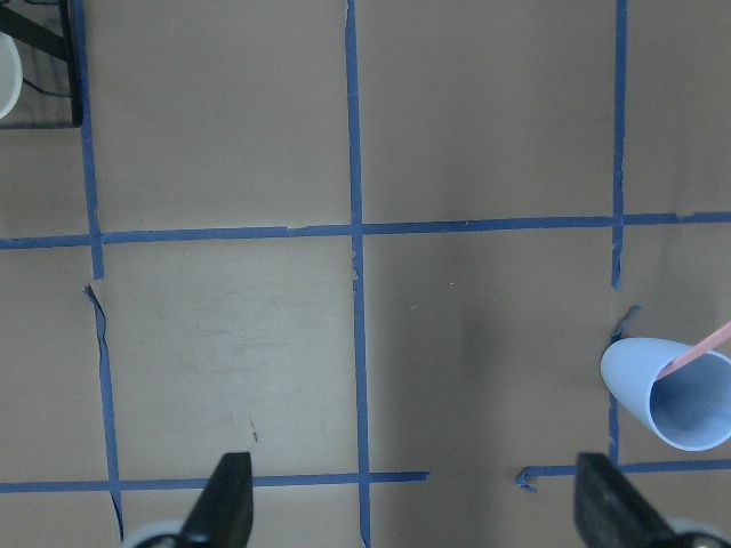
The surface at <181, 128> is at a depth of 47.7 cm.
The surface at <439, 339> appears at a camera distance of 49.6 cm.
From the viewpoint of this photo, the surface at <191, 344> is 49.6 cm away.
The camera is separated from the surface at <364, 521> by 51.2 cm.
